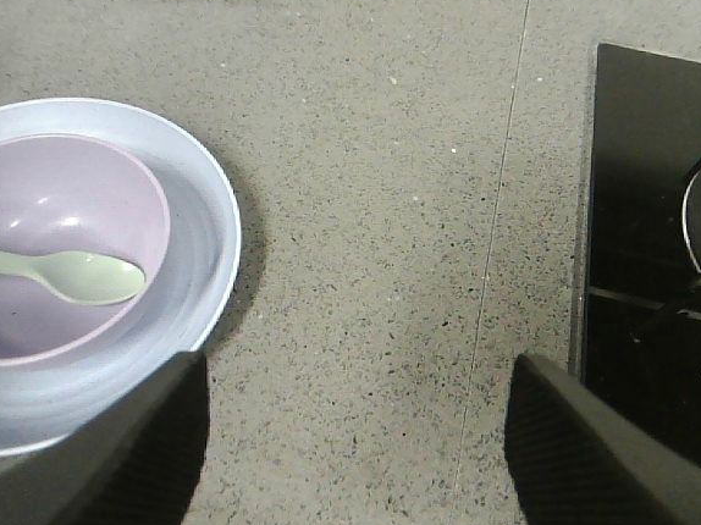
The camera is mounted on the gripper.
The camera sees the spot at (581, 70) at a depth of 49 centimetres.
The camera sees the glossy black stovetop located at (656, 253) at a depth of 39 centimetres.
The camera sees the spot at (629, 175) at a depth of 43 centimetres.
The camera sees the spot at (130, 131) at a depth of 40 centimetres.
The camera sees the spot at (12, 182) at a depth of 36 centimetres.
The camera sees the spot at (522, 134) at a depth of 44 centimetres.
